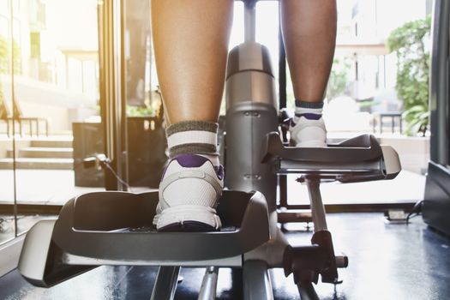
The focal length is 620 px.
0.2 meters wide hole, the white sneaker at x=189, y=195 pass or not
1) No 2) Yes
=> 2
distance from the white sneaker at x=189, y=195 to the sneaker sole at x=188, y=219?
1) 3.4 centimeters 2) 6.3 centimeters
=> 1
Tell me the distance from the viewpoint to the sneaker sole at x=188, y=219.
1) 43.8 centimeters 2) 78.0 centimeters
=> 2
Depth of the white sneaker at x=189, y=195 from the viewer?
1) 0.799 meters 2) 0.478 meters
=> 1
